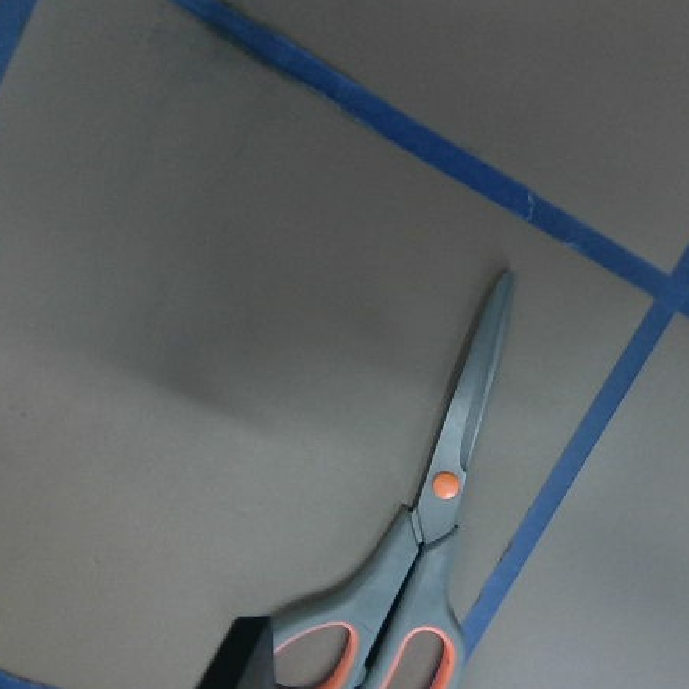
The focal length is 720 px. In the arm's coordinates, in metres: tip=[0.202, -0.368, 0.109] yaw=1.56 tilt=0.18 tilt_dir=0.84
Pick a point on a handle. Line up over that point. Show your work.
Handle: at (423, 611)
Going straight down, the gripper lands at: (425, 462)
Offset right in the image ≈ -0.002 m
Offset up in the image ≈ -0.059 m
Image right, in the arm's axes = (cos(yaw), sin(yaw)) = (cos(1.56), sin(1.56)) = (0.011, 1.000)
Image up, in the arm's axes = (-sin(yaw), cos(yaw)) = (-1.000, 0.011)
Move = offset right × image right + offset up × image up = -0.002 × (0.011, 1.000) + (-0.059) × (-1.000, 0.011) = (0.059, -0.003) m
Goal = tip + move = (0.202, -0.368) + (0.059, -0.003) = (0.261, -0.371) m
Length of the move = √(0.059² + (-0.003)²) = 0.059 m
Lined up to begin with (within 0.02 m)? 0.059 ≥ 0.02, so no
